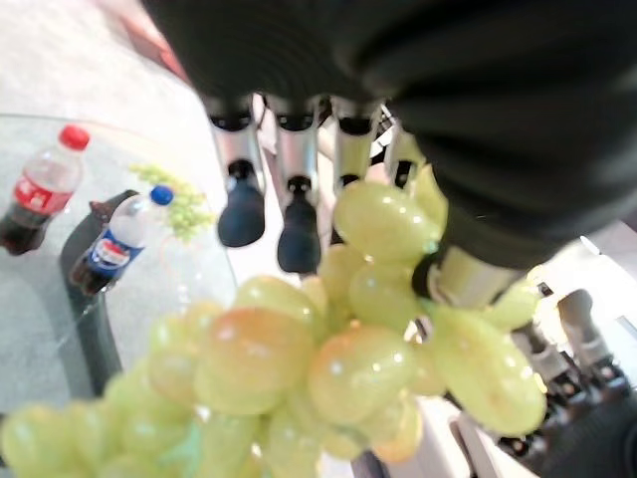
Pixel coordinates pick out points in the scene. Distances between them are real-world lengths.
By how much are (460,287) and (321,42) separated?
6.7 cm

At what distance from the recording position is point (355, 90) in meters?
0.072

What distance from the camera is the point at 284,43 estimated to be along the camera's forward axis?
6.3 centimetres

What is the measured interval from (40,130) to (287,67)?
0.814 meters

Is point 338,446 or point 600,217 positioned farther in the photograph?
point 338,446

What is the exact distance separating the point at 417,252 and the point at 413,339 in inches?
1.22

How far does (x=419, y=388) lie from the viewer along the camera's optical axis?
114 mm

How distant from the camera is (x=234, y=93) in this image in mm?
81

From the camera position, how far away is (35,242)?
1.497 ft

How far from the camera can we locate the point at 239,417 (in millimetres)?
114

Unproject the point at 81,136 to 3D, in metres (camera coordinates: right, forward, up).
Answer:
(-0.296, 0.379, 0.149)

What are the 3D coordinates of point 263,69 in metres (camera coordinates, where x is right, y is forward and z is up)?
(-0.014, 0.070, 0.043)

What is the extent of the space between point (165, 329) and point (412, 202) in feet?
0.340

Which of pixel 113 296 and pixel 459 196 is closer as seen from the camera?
pixel 459 196

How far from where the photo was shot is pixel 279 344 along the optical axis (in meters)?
0.101

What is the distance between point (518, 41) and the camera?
0.043 m

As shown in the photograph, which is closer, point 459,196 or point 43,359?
point 459,196

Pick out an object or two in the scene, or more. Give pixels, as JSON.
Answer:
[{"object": "glass bench", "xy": [40, 330]}, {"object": "red-capped bottle", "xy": [35, 199]}, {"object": "blue-capped bottle", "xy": [120, 244]}]
